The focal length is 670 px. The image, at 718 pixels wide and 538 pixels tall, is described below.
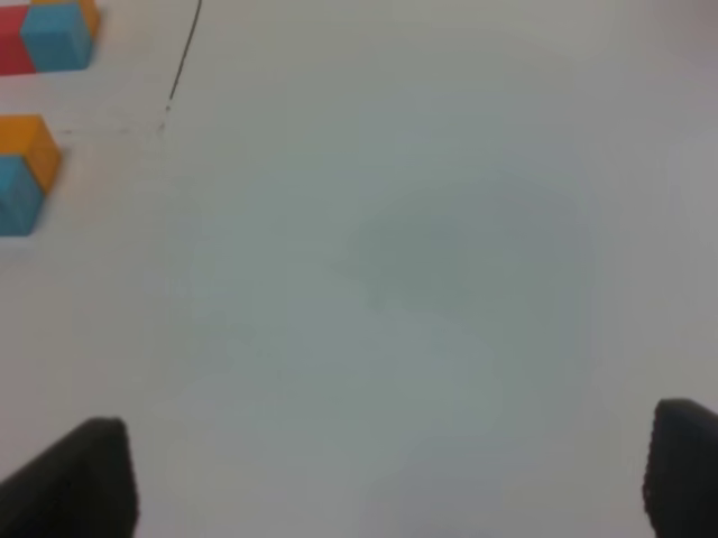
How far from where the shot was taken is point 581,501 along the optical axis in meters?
0.301

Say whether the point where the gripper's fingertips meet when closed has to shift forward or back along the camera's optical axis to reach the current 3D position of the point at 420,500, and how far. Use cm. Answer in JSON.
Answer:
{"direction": "forward", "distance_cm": 18.3}

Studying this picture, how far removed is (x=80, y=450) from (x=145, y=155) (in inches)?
14.73

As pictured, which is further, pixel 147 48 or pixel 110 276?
pixel 147 48

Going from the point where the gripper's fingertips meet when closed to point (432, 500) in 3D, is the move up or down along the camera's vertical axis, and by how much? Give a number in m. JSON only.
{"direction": "down", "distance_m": 0.071}

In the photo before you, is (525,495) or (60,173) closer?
(525,495)

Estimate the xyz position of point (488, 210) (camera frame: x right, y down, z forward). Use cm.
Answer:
(8.0, -3.8, 40.9)

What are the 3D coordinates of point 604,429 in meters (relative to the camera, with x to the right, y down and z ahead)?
(0.117, 0.074, 0.321)

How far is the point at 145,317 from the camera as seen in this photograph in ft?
1.209

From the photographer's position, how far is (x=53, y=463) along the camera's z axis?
0.098 meters

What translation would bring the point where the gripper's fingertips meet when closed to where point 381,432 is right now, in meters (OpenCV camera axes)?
(0.007, 0.045, 0.204)

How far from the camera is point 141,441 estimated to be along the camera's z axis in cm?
32.5

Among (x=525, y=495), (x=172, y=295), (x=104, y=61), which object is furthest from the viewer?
(x=104, y=61)

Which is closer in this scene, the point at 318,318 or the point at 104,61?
the point at 318,318

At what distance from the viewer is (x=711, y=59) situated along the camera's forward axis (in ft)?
1.612

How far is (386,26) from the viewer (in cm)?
53.0

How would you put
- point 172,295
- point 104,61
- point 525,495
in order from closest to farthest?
point 525,495 → point 172,295 → point 104,61

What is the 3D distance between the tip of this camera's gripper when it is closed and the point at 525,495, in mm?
208

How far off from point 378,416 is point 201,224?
165 mm

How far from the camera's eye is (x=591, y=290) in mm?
370

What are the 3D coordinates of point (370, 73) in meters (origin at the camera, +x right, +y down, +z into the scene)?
(0.010, -0.146, 0.494)

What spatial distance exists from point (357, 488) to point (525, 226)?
0.184 meters

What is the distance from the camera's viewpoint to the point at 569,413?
32.7 cm

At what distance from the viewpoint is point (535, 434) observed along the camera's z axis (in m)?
0.321

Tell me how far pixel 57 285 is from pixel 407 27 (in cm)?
32.1

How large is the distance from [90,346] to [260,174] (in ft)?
0.490

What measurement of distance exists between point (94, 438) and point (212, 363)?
0.809 ft
